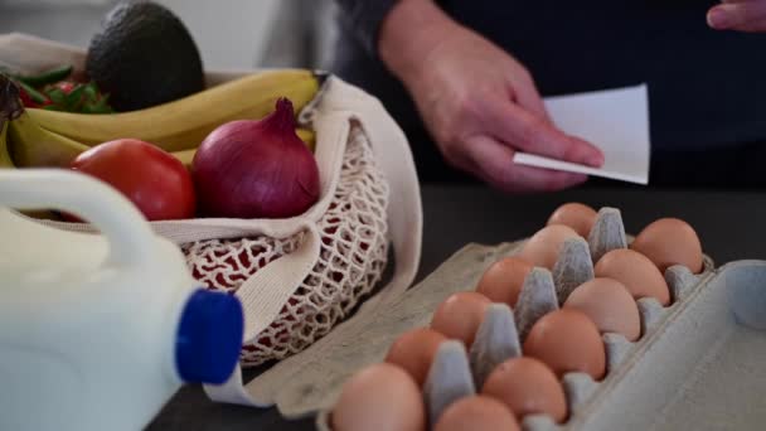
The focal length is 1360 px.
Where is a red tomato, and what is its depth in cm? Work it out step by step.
Pixel: (142, 177)
Edge pixels: (87, 150), (194, 204)
Apparent size = √((194 − 87)² + (204 − 150)²) = 120 px
Actual size ≈ 7.2 cm
Distance = focal length × actual size ÷ apparent size = 1360 × 7.2 ÷ 120 = 81.6 cm
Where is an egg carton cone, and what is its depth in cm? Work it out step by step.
Pixel: (494, 342)
Edge pixels: (476, 387), (507, 305)
Apparent size = √((507 − 476)² + (387 − 305)²) = 88 px
Actual size ≈ 4.5 cm
Distance = focal length × actual size ÷ apparent size = 1360 × 4.5 ÷ 88 = 69.5 cm
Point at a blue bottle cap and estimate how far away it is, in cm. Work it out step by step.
Pixel: (209, 338)
Edge pixels: (199, 382), (218, 293)
Apparent size = √((218 − 199)² + (382 − 293)²) = 91 px
Actual size ≈ 4.5 cm
Distance = focal length × actual size ÷ apparent size = 1360 × 4.5 ÷ 91 = 67.3 cm
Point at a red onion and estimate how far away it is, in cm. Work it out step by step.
Pixel: (256, 169)
Edge pixels: (194, 182), (313, 156)
Apparent size = √((313 − 194)² + (182 − 156)²) = 122 px
Actual size ≈ 7.6 cm
Distance = focal length × actual size ÷ apparent size = 1360 × 7.6 ÷ 122 = 84.7 cm
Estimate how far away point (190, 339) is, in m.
0.661
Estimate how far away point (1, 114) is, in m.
0.833
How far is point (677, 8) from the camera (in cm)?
125.6
